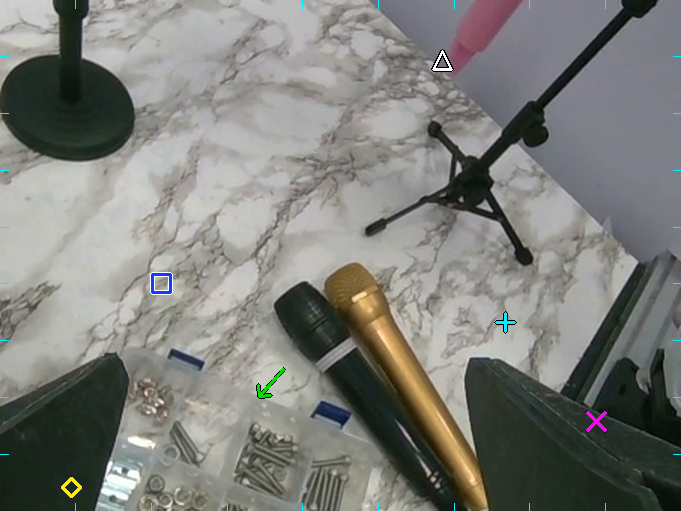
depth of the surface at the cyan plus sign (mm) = 610
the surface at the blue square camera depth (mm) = 480
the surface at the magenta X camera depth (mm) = 99
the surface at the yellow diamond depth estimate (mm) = 113
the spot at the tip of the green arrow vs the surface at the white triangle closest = spot at the tip of the green arrow
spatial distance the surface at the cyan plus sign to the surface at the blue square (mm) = 347
